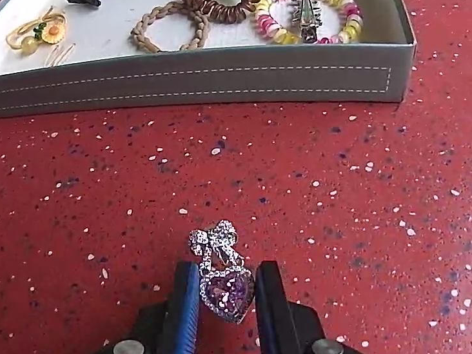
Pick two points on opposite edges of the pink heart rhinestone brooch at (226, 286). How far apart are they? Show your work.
Actual size ≈ 3.2 cm
Edges: (214, 228), (234, 322)
Size in pixels = √((234 - 214)² + (322 - 228)²) = 96 px
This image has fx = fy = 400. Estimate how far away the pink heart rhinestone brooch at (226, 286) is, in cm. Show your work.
Depth = focal length × actual size / size in pixels = 400 × 3.2 / 96 = 13.3 cm
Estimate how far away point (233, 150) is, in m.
0.185
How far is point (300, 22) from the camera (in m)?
0.223
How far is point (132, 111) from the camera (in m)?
0.214
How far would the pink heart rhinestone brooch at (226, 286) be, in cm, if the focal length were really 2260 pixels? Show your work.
Depth = focal length × actual size / size in pixels = 2260 × 3.2 / 96 = 75.3 cm
